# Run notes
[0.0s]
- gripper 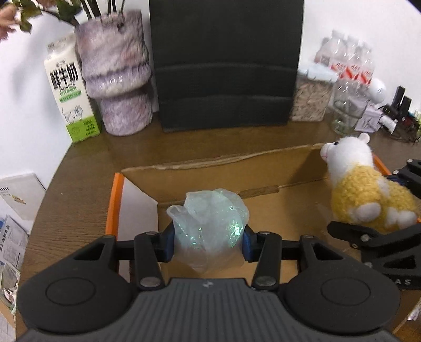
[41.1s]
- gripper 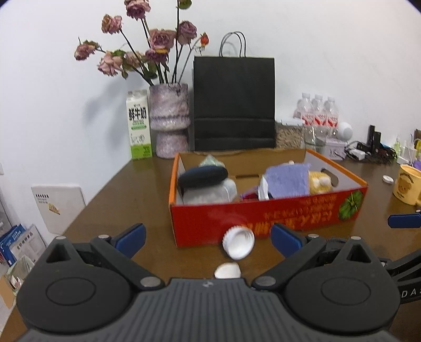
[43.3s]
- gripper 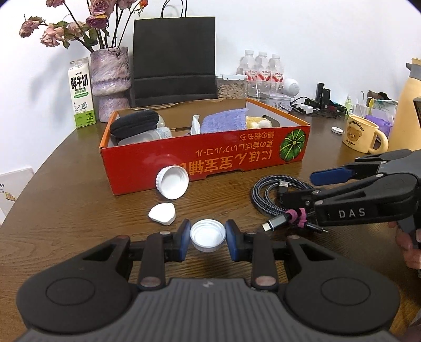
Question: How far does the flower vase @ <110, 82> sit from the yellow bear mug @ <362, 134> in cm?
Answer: 70.0 centimeters.

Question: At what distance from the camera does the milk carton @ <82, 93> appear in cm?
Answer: 48.9 centimeters.

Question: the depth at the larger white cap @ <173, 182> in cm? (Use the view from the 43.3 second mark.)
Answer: 24.0 centimeters.

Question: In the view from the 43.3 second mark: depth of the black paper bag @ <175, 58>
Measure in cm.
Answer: 50.7 centimeters.

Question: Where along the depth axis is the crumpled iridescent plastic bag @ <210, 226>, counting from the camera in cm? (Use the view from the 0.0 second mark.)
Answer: 12.2 centimeters.

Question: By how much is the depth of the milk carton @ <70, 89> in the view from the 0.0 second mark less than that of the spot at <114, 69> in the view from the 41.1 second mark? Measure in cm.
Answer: 13.7 centimeters.

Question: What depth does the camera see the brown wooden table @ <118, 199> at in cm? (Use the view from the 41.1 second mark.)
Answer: 38.4 centimeters.

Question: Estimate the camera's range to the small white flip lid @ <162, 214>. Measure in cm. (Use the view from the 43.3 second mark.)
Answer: 20.2 centimeters.

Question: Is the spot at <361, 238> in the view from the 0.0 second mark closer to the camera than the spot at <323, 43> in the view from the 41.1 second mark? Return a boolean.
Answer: True

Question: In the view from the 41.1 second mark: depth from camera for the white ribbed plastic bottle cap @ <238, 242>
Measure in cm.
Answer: 23.7 centimeters.

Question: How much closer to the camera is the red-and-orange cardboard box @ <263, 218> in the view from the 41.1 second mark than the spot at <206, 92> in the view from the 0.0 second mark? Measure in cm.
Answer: 7.5 centimeters.

